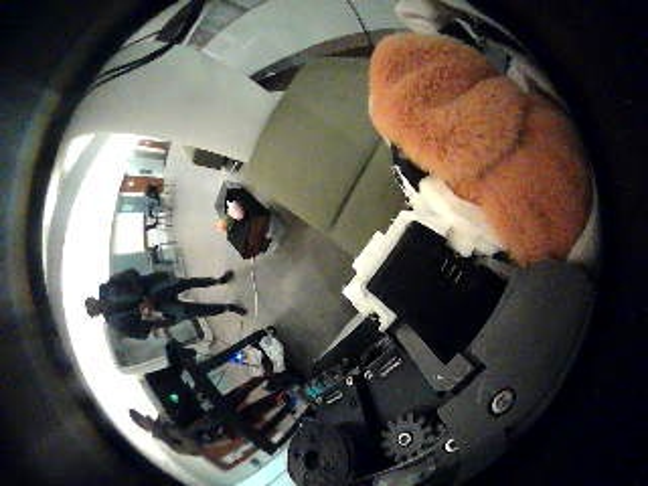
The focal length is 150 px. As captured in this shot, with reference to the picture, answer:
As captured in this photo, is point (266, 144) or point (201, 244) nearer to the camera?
point (266, 144)

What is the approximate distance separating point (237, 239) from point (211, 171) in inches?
67.60

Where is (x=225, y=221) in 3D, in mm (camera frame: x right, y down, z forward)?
(-767, -145, 1077)

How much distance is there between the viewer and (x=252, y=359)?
997mm

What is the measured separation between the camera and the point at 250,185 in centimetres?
140.0

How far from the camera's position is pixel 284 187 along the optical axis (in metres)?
0.601

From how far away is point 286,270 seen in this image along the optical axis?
1231 millimetres

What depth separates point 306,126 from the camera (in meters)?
0.524

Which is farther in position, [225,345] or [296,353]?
[225,345]

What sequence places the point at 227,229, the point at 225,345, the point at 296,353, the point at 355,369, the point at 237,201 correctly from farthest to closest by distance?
the point at 225,345, the point at 296,353, the point at 227,229, the point at 237,201, the point at 355,369

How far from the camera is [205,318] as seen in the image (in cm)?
243.8

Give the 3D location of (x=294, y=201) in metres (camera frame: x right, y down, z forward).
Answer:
(-0.110, -0.152, 0.583)

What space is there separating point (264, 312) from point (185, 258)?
115.90 inches

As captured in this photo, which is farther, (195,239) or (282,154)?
(195,239)

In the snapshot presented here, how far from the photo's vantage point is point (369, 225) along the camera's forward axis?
1.489 ft

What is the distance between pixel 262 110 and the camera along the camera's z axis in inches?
30.71

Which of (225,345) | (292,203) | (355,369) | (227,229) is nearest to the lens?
(355,369)

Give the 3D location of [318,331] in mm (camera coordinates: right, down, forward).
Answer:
(-29, 744, 1127)

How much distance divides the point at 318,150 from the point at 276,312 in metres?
1.382

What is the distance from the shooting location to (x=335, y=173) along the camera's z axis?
491 millimetres

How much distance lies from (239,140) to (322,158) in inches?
29.41

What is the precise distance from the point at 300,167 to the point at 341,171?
0.174 meters

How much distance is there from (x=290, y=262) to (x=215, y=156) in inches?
63.50
